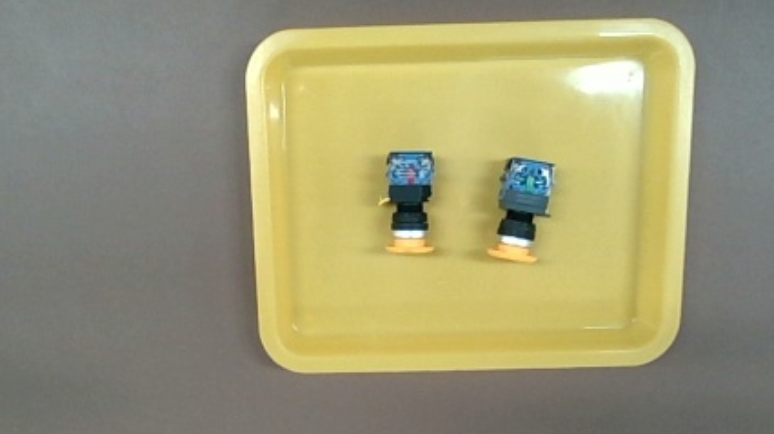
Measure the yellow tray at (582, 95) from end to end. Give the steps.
Actual size ≈ 32.9 cm
Edges: (253, 202), (686, 190)
Size in the image = √((686 - 253)² + (202 - 190)²) = 433 px
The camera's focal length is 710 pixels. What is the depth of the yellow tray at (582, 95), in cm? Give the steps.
Depth = focal length × actual size / size in the image = 710 × 32.9 / 433 = 53.9 cm
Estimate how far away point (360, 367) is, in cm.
56.4
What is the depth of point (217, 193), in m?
0.565
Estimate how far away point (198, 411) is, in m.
0.599
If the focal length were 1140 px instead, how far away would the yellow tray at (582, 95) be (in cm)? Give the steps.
Depth = focal length × actual size / size in the image = 1140 × 32.9 / 433 = 86.6 cm
